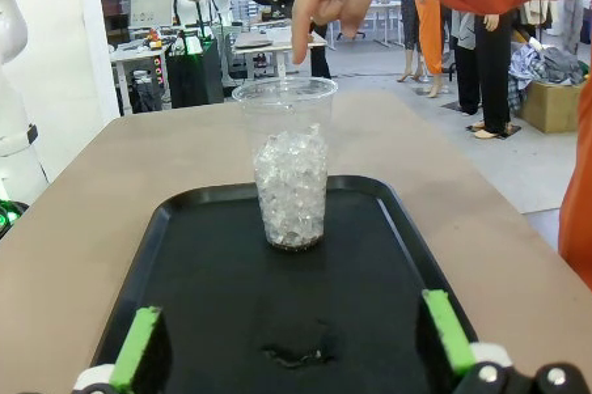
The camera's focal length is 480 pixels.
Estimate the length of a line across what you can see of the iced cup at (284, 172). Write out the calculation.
True size: about 15.2 cm
Edges: (284, 79), (284, 249)
Size in pixels = 249 - 79 = 170 px
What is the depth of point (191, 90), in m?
3.16
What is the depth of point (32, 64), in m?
1.83
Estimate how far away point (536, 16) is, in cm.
359.4
